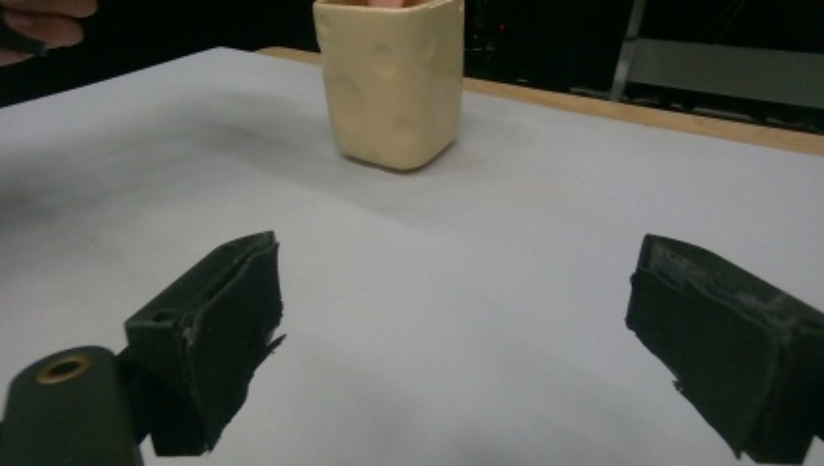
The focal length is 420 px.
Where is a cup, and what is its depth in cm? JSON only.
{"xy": [389, 47], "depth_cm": 25.4}
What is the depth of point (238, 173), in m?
0.323
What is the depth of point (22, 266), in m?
0.246
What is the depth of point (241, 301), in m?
0.074
